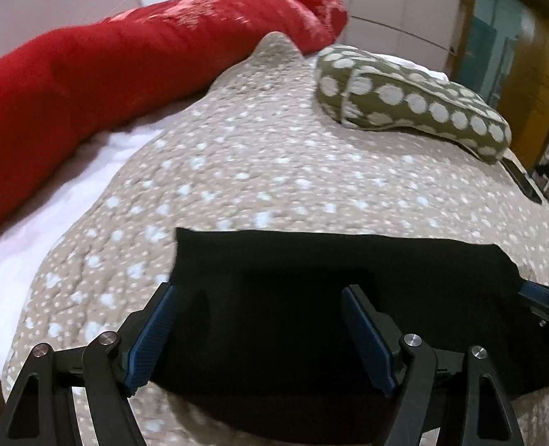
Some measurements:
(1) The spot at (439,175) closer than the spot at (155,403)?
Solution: no
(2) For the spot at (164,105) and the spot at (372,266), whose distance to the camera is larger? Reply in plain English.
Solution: Between the spot at (164,105) and the spot at (372,266), the more distant from the lens is the spot at (164,105).
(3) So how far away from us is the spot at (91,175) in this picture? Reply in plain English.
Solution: In this image, the depth of the spot at (91,175) is roughly 0.247 meters.
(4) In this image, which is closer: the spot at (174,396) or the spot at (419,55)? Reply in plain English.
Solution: From the camera's viewpoint, the closer of the spot at (174,396) and the spot at (419,55) is the spot at (174,396).
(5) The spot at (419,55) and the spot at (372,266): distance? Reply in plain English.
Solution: Taking depth into account, the spot at (419,55) and the spot at (372,266) are 2.190 meters apart.
